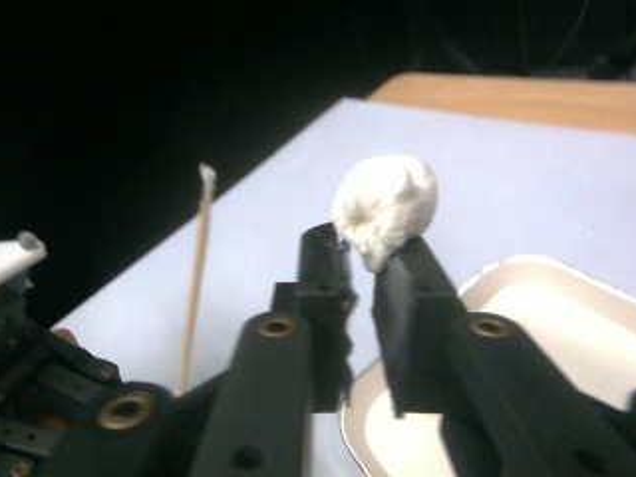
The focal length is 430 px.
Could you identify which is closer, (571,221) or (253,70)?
(571,221)

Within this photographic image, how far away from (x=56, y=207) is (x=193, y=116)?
1.103 feet

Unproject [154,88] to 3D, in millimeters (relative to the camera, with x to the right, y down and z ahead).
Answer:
(-338, -310, 885)

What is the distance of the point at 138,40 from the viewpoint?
2.794 ft

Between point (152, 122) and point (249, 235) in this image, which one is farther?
point (152, 122)

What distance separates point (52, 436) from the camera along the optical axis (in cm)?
16.9

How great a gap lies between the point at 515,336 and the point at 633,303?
184mm

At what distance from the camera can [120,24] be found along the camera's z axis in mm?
828

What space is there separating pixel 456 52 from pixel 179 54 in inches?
33.72

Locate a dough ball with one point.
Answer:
(386, 207)

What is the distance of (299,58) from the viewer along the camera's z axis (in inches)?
42.20

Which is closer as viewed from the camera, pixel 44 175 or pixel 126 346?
pixel 126 346

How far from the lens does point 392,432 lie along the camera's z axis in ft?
0.737

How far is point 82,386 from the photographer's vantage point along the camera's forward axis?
0.617ft

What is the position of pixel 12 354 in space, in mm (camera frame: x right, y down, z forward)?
(-134, 51, 186)

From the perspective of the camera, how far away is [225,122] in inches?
38.79

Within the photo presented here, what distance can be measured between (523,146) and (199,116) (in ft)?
2.509

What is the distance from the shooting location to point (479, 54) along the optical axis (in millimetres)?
1319

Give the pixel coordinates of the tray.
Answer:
(531, 289)
